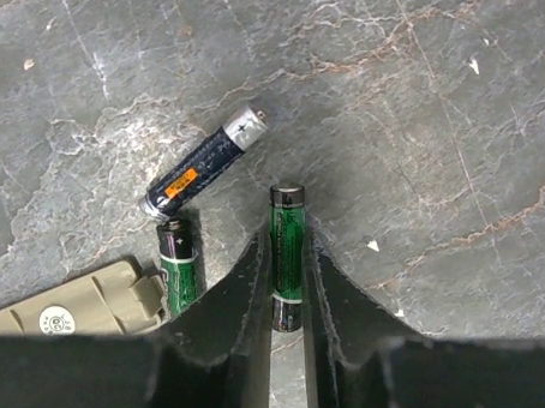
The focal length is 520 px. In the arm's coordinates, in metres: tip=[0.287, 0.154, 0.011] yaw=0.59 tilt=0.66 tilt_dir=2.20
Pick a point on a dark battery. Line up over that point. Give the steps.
Dark battery: at (223, 147)
Going straight down, the gripper lands at: (288, 238)
Error right in the image ≈ -0.016 m
Error up in the image ≈ 0.029 m
Image right, in the arm's axes = (cos(yaw), sin(yaw)) = (cos(0.59), sin(0.59)) = (0.831, 0.556)
Image up, in the arm's axes = (-sin(yaw), cos(yaw)) = (-0.556, 0.831)
Move = error right * image right + error up * image up = -0.016 * (0.831, 0.556) + 0.029 * (-0.556, 0.831) = (-0.029, 0.015) m
New position = tip + move = (0.287, 0.154) + (-0.029, 0.015) = (0.258, 0.169) m
Length of the move = sqrt((-0.029)^2 + 0.015^2) = 0.033 m
Lined up before moving (within 0.02 m)? 0.033 >= 0.02, so no
